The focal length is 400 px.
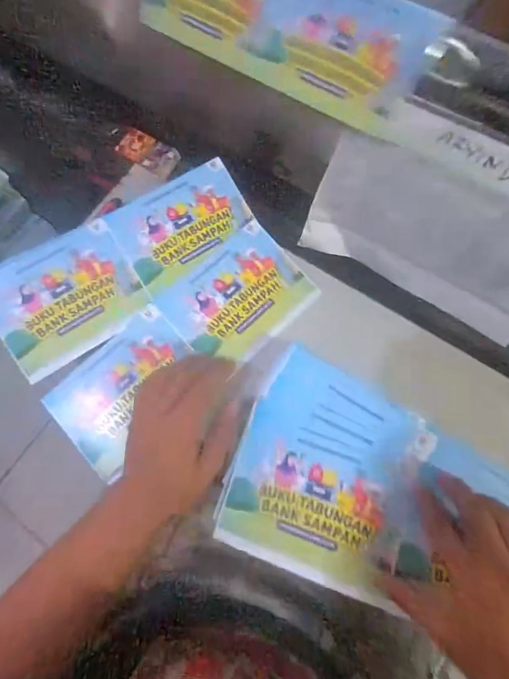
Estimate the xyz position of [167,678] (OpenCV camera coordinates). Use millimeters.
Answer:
(-77, 282, 364)

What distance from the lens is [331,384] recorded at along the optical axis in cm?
41.8

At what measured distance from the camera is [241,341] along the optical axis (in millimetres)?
446

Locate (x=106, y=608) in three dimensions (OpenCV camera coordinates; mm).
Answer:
(-127, 224, 351)

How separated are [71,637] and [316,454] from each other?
24.7 cm

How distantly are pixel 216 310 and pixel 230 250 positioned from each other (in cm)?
7.3

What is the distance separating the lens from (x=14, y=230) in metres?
0.93

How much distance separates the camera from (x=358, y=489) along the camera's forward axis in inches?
15.49

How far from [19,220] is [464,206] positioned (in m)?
0.96

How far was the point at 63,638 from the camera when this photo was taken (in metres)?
0.32

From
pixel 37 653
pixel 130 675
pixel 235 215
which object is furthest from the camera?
pixel 235 215

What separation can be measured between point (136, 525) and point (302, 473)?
0.519 feet

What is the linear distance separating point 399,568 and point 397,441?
103mm

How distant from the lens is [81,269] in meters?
0.41

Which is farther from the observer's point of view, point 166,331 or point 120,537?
point 166,331

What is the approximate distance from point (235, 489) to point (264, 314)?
18.1cm

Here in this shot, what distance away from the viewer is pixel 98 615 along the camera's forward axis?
343 millimetres

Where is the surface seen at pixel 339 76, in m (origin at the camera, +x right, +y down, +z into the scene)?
(0.084, -0.267, 0.396)

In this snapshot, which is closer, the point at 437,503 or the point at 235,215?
the point at 437,503

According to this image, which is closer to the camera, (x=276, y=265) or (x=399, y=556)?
(x=399, y=556)

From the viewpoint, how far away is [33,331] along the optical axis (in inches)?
15.69

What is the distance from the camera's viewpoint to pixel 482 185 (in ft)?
1.37

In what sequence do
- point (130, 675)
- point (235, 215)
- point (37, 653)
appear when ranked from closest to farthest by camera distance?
point (37, 653) < point (130, 675) < point (235, 215)
